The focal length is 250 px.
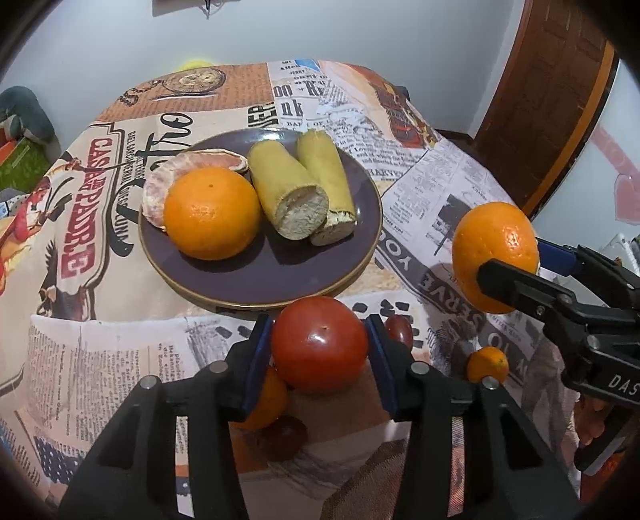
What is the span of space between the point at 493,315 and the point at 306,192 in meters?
0.183

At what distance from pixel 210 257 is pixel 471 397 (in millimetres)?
143

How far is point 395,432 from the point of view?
111 millimetres

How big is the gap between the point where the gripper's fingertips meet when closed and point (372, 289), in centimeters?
5.2

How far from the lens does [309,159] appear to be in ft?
0.579

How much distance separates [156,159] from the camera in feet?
0.726

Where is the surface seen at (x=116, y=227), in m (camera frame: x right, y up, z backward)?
(-0.169, 0.025, -0.150)

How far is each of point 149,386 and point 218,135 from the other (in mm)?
228

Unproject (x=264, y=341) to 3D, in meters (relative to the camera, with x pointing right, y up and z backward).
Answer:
(-0.024, -0.035, -0.097)

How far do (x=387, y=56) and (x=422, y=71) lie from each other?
0.302 meters

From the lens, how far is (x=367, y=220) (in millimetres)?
182

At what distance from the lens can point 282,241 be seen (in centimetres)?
17.2

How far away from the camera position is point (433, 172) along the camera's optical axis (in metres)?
0.262

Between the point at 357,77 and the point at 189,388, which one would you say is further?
the point at 357,77

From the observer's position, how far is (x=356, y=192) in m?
0.198

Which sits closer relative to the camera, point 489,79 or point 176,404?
point 176,404

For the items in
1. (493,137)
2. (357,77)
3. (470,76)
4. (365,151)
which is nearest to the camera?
(365,151)

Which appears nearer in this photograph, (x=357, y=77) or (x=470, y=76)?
(x=357, y=77)

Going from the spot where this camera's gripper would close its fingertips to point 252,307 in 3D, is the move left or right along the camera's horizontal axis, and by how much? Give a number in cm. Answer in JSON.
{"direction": "left", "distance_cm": 3.7}

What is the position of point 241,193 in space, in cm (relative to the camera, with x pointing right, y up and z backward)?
(-4.6, 3.7, -13.4)

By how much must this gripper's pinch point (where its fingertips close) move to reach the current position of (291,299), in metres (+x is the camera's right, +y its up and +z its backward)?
(-0.016, 0.012, -0.004)

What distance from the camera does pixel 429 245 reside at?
0.201 metres

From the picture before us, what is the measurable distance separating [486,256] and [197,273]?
0.536 feet

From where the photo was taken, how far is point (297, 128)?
11.21 inches

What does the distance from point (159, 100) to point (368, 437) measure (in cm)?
50.5

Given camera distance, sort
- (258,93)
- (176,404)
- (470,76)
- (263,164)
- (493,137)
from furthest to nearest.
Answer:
(493,137), (470,76), (258,93), (263,164), (176,404)

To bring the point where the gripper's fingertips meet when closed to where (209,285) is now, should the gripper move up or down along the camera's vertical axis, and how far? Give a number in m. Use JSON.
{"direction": "up", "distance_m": 0.019}
